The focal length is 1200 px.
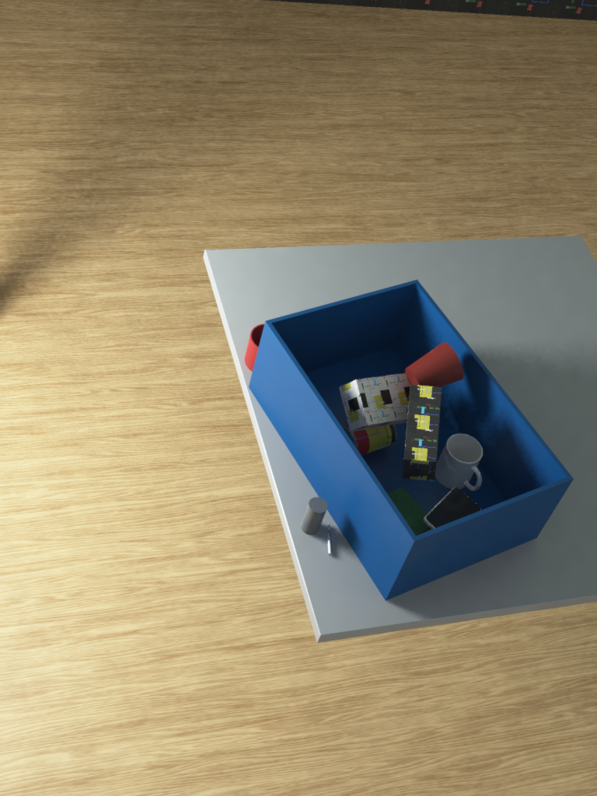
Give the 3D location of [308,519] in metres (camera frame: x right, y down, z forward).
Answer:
(0.022, 0.249, 2.454)

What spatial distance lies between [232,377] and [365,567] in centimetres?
145.1

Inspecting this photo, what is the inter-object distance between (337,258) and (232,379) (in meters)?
0.858

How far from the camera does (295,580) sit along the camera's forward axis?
3.364 meters

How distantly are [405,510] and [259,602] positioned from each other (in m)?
0.885

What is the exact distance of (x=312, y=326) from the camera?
264.2cm

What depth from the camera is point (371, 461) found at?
8.675 ft

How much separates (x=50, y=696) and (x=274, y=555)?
2.442 feet

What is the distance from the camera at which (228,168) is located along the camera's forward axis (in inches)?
175.75

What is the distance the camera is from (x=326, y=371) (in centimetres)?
279.2

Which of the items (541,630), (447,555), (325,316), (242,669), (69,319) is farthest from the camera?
(69,319)

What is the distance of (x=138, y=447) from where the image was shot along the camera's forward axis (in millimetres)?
3555

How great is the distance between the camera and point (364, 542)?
7.986 feet

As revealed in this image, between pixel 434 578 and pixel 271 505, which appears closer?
pixel 434 578

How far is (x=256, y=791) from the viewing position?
9.677 ft

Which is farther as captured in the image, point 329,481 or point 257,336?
point 257,336

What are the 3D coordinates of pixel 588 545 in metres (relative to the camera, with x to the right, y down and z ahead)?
(0.633, 0.322, 2.616)
